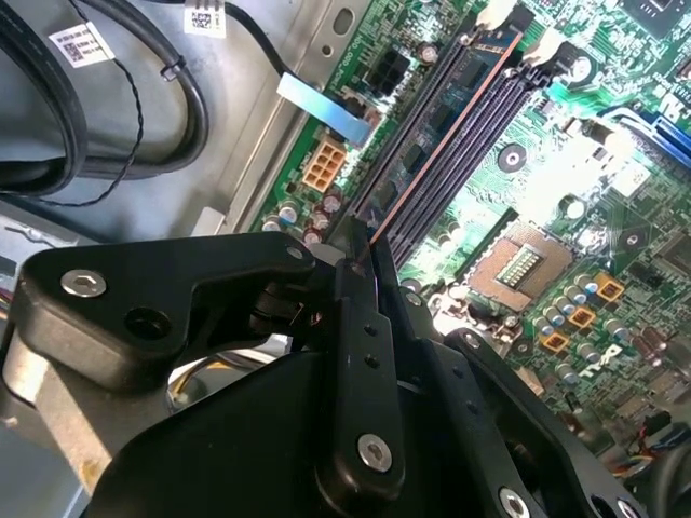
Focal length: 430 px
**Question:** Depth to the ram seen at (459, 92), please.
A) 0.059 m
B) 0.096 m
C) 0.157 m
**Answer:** C

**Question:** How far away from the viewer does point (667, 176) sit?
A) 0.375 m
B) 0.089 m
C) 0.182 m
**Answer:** C

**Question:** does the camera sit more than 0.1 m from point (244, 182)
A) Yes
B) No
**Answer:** A

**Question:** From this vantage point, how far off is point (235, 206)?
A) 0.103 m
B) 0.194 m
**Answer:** B

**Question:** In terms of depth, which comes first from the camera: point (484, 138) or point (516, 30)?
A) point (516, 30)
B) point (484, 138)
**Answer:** A

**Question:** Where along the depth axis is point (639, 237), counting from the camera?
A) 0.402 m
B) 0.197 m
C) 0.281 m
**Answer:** B

